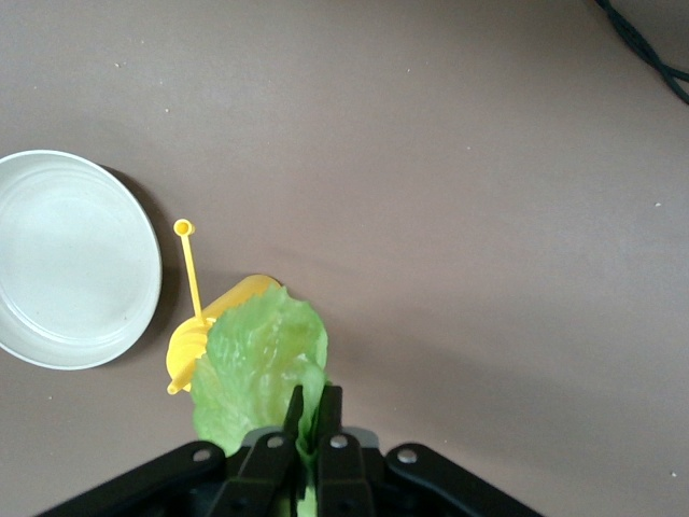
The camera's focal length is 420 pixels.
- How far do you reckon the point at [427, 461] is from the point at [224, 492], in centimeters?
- 5.1 cm
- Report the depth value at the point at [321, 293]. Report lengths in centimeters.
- 37.9 cm
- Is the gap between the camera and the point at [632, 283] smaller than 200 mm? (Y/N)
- N
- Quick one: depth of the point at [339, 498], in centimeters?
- 8.8 cm
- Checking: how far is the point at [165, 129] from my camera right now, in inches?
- 14.5 in
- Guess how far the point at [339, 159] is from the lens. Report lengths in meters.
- 0.362 m
